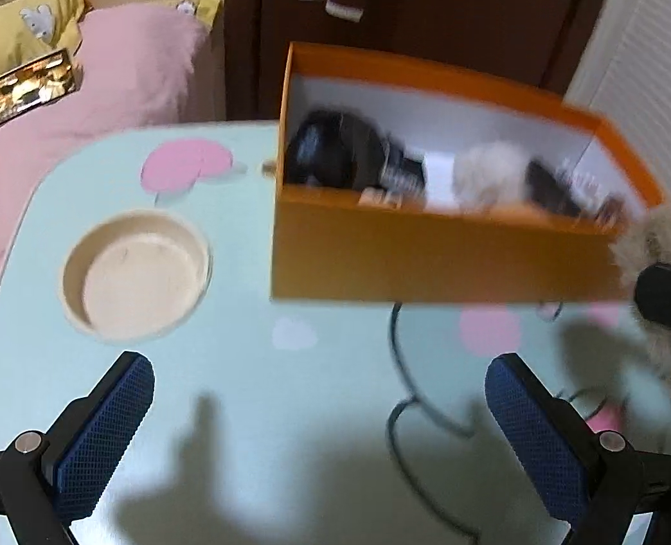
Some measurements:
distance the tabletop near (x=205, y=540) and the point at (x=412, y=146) Approx. 9.7 inches
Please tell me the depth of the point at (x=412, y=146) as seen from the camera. Approx. 9.8 inches
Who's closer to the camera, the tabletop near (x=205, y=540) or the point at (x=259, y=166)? The tabletop near (x=205, y=540)
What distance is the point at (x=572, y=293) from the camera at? Approx. 7.6 inches
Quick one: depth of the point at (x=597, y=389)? Approx. 6.9 inches
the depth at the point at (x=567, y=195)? Approx. 8.7 inches
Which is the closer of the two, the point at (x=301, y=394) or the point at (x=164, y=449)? The point at (x=164, y=449)
